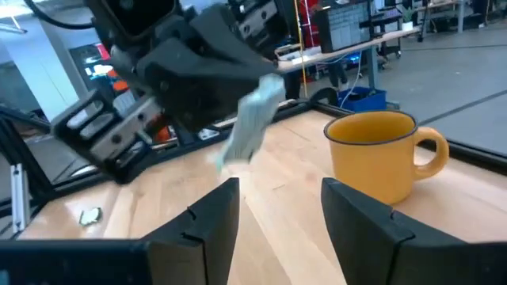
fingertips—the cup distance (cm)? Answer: approx. 24.3 cm
